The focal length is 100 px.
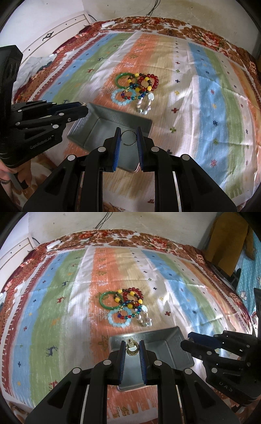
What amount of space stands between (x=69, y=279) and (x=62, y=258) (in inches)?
11.07

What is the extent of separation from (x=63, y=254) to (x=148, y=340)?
0.719 metres

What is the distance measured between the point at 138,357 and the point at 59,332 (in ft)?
0.663

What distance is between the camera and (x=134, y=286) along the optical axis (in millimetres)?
346

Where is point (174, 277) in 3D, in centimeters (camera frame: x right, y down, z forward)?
(21.6, -21.4, 44.4)

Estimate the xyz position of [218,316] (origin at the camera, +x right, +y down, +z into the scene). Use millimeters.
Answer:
(430, -16, 362)

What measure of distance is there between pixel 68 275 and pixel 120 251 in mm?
364

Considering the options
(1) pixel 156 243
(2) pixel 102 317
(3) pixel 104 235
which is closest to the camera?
(2) pixel 102 317

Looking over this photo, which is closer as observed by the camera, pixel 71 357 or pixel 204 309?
pixel 71 357

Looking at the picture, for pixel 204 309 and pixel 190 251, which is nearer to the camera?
pixel 204 309

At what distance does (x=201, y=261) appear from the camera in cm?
78.4

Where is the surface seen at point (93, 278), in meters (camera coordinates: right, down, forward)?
(-0.148, -0.158, 0.338)

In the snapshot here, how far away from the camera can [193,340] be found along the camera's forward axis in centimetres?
13.7

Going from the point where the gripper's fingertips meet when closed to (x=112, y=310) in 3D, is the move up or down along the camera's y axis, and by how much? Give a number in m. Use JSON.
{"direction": "up", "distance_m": 0.060}

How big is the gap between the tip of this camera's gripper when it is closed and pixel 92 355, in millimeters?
114

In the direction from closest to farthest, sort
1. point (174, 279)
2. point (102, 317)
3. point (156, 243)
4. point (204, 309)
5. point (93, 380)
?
point (93, 380)
point (102, 317)
point (204, 309)
point (174, 279)
point (156, 243)

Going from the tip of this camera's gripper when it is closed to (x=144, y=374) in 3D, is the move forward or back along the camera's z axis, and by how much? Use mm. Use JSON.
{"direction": "back", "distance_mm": 59}

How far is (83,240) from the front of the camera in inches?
22.32

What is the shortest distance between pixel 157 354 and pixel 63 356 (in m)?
0.218

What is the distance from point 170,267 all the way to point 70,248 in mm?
721

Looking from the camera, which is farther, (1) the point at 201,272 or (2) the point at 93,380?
(1) the point at 201,272

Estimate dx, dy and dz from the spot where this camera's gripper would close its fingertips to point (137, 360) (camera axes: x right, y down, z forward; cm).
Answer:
(1.1, 5.5, 7.6)

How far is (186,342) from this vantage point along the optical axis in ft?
0.413

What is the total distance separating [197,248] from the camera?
0.874 metres

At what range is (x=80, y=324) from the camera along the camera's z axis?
22.7cm

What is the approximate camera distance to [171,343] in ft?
0.715

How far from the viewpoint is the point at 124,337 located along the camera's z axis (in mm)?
167
